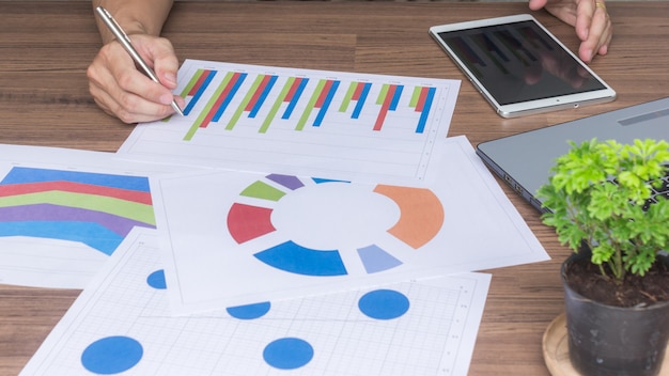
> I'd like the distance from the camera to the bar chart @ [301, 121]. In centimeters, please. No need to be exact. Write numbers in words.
One hundred twenty-two centimetres.
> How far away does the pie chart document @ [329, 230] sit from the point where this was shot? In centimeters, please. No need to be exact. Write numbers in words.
One hundred six centimetres.
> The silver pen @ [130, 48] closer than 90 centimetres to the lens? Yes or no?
No.
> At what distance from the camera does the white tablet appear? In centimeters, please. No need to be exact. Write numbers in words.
One hundred twenty-eight centimetres.
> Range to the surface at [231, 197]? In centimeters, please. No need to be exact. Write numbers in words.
One hundred ten centimetres.
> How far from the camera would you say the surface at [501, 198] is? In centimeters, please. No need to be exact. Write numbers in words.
One hundred nine centimetres.
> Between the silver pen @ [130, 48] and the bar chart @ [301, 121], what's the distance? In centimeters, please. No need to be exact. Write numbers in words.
Eighteen centimetres.
